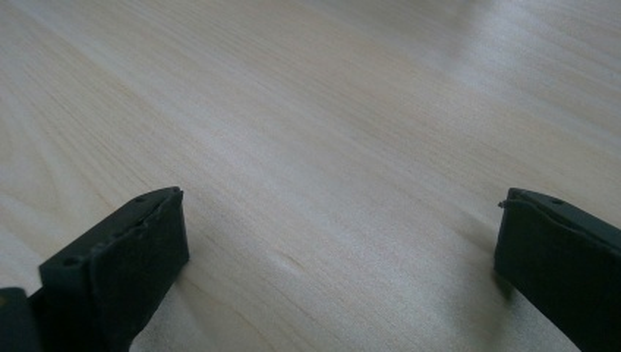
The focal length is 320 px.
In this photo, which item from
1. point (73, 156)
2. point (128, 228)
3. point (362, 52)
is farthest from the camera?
point (362, 52)

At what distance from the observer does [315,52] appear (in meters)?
0.14

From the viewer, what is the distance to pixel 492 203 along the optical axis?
0.346ft

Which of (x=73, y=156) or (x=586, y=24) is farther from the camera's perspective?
(x=586, y=24)

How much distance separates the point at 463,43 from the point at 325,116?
0.241 ft

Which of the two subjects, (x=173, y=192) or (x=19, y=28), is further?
(x=19, y=28)

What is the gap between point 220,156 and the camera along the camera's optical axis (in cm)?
11.3

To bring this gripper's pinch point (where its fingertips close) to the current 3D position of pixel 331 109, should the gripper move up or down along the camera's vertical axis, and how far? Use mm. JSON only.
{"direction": "up", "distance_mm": 32}

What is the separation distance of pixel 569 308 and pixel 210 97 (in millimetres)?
124

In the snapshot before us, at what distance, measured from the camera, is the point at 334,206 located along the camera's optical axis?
0.343 ft

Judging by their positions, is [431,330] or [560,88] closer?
[431,330]

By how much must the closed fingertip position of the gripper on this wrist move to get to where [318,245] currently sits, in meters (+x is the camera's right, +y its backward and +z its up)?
(-0.006, 0.014, -0.015)

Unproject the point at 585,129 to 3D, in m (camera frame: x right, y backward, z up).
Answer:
(0.103, -0.118, 0.017)

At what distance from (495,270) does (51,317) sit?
10.7 cm

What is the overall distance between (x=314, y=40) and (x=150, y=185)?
0.09 m

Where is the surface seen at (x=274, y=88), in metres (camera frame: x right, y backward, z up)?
(-0.014, -0.127, 0.035)

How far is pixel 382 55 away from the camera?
0.14 meters

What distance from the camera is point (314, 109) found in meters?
0.12

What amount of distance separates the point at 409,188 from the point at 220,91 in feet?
0.27

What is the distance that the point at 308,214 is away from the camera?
0.10 metres

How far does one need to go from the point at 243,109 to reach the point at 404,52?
7.3cm

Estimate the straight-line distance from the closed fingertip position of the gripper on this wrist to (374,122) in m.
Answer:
0.03

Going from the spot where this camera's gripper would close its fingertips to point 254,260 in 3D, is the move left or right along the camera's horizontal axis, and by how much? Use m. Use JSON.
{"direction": "left", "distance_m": 0.026}

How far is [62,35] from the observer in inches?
5.55

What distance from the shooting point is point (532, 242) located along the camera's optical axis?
7.0 centimetres

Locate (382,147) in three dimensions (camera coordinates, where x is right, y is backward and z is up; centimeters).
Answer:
(2.6, -11.5, 1.0)

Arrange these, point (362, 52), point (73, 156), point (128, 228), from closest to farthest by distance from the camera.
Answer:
point (128, 228) → point (73, 156) → point (362, 52)
